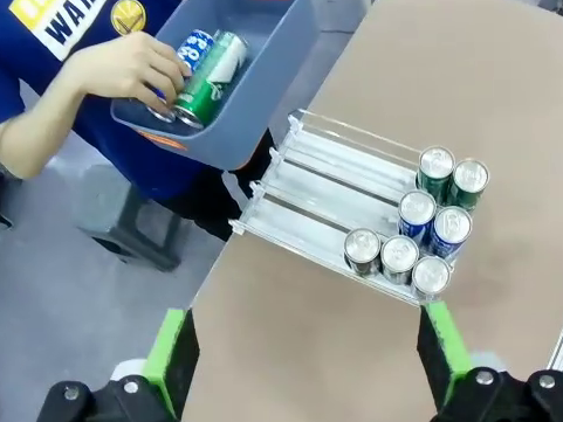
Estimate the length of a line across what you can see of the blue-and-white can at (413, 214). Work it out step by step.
True size: about 4.9 cm
Opposite edges: (398, 208), (431, 221)
Apparent size = sqrt((431 - 398)^2 + (221 - 208)^2) = 35 px
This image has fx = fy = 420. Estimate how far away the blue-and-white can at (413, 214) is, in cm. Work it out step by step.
Depth = focal length * true size / apparent size = 420 * 4.9 / 35 = 58.8 cm
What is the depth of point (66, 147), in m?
2.152
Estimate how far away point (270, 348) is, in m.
0.665
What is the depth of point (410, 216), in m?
0.564
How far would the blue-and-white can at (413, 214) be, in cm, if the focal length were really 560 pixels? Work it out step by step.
Depth = focal length * true size / apparent size = 560 * 4.9 / 35 = 78.4 cm
